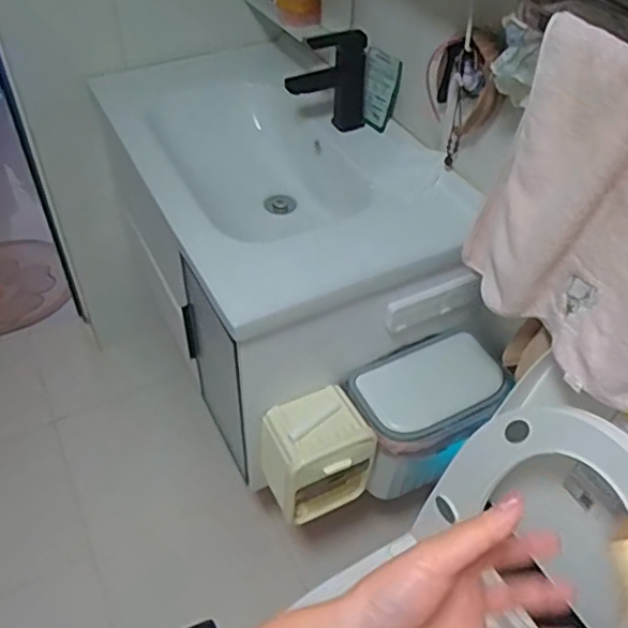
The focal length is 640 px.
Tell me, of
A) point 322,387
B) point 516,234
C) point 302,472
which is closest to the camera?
point 516,234

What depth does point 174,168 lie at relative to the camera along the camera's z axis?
124.2 centimetres

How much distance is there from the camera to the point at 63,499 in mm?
1617

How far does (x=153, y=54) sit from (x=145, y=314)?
0.66 metres

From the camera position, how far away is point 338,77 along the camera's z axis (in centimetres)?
116.1

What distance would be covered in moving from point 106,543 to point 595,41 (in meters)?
1.56

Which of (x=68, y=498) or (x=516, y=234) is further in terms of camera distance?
(x=68, y=498)

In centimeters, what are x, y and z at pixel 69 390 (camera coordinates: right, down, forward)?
(-62.2, 19.5, 162.2)

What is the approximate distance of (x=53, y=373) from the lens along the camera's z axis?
1617mm

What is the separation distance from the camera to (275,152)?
126.9cm

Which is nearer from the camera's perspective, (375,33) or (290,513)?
(290,513)

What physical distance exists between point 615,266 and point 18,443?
1.43 metres

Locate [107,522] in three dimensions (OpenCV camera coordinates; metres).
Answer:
(-0.530, 0.535, 1.643)

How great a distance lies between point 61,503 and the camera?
1.62 meters

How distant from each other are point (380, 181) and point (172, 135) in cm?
43.6

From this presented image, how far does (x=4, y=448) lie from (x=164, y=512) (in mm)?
433

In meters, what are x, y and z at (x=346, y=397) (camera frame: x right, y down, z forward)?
(0.054, 0.138, 1.065)

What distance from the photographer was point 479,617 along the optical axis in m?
0.36

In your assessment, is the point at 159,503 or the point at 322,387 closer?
the point at 322,387

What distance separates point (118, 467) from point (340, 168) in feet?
3.22

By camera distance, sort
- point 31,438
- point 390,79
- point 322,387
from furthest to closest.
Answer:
point 31,438 → point 390,79 → point 322,387

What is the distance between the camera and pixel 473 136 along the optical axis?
100.9 cm

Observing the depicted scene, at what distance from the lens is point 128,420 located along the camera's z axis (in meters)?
1.68
